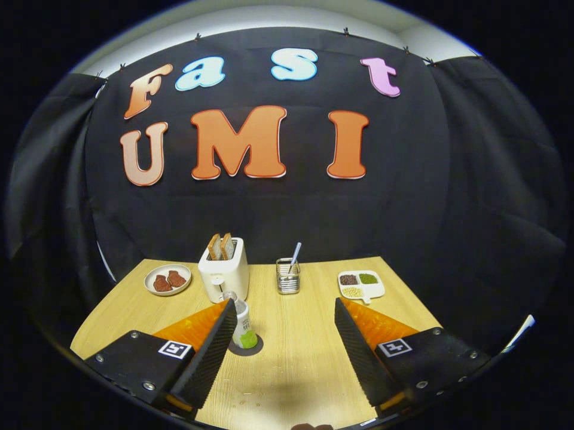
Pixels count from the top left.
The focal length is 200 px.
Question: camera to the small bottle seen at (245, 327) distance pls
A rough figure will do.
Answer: 31 cm

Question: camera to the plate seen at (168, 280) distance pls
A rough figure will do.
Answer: 58 cm

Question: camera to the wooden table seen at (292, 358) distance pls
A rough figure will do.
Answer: 32 cm

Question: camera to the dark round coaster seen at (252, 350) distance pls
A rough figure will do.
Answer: 34 cm

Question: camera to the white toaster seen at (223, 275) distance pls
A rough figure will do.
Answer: 47 cm

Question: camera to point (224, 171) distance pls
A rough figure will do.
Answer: 67 cm

